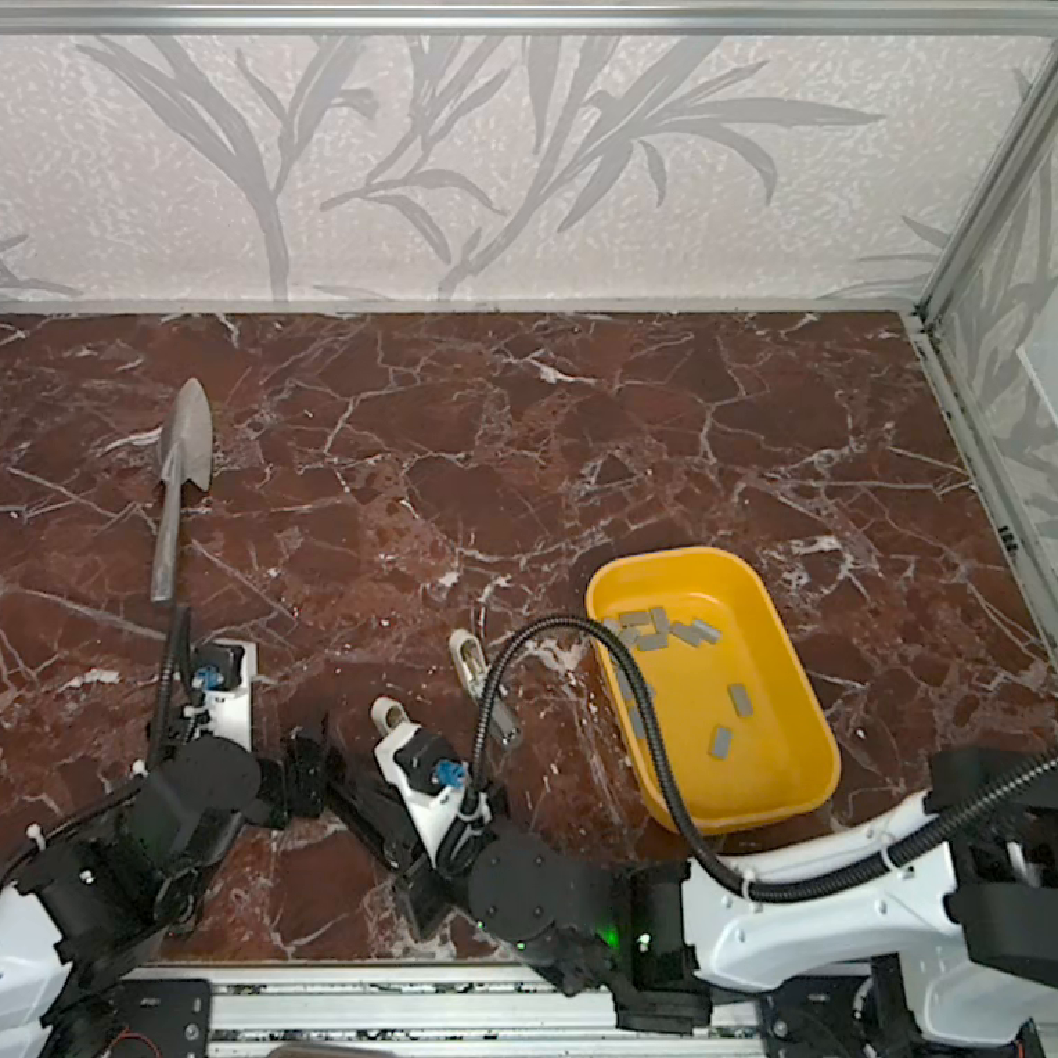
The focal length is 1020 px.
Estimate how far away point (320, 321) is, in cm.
123.0
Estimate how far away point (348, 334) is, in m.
1.220
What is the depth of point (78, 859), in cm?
64.7
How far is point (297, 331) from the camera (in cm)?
122.2
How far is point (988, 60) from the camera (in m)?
1.032
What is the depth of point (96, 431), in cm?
112.3
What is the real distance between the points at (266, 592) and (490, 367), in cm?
37.8
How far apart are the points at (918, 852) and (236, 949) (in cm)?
53.8
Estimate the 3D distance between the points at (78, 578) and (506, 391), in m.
0.503
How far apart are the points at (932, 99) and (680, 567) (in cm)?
57.3
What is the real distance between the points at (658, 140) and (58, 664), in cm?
81.4
